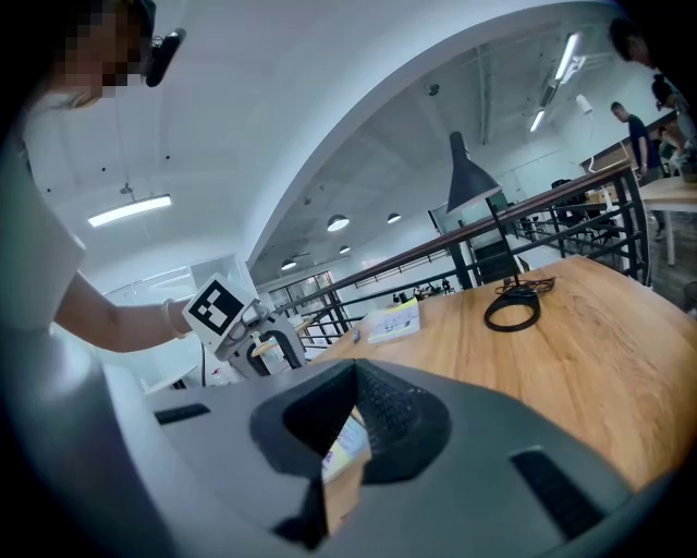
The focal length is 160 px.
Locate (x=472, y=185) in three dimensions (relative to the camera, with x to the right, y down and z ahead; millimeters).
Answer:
(245, -191, 269)

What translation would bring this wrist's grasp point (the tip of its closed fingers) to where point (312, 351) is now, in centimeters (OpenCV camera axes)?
(-65.4, 111.5, 234.5)

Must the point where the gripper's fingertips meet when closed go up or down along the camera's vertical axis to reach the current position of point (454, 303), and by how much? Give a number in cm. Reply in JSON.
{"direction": "down", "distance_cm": 3.8}

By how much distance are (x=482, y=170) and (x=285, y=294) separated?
5490 mm

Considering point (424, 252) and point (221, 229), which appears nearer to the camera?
point (424, 252)

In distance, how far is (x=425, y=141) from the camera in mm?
3028

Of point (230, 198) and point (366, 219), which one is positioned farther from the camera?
point (366, 219)

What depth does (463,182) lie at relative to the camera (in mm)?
288

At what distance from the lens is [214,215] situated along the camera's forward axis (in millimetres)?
2481

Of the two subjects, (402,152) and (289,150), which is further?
(402,152)

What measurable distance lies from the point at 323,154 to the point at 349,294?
204.05 inches

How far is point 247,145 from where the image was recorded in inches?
73.78

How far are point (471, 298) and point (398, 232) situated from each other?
5368 millimetres

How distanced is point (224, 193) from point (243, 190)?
502 millimetres

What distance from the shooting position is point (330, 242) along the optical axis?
5.377 m

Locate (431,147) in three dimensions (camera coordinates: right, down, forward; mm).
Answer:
(1978, -3302, 3269)

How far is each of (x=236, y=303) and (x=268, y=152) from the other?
241.3 cm

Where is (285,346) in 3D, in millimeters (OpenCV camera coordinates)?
(-112, 112, 249)

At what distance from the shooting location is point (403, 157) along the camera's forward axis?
3508mm

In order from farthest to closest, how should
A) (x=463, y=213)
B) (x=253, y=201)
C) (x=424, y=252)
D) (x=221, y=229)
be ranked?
(x=463, y=213) → (x=221, y=229) → (x=253, y=201) → (x=424, y=252)

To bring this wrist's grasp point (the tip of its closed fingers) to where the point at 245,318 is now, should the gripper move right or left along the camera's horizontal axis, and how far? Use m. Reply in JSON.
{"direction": "left", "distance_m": 0.135}

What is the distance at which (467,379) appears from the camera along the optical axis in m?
0.223

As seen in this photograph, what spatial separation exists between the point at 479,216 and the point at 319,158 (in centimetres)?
502.4

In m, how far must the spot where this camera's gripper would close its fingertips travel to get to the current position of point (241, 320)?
0.164

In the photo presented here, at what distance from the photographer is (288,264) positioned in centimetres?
481.5

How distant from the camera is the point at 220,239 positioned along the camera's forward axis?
8.311ft

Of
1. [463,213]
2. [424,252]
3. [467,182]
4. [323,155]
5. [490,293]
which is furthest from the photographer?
[463,213]
